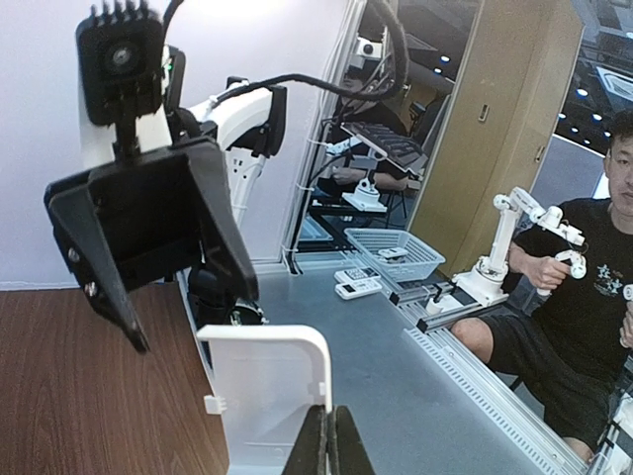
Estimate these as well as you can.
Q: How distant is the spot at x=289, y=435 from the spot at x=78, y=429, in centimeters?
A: 45.3 cm
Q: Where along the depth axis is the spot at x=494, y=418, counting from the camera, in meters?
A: 0.550 m
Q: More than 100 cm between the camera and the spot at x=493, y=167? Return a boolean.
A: True
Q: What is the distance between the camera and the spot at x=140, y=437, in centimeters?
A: 36.3 cm
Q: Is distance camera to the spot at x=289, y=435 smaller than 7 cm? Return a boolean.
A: False
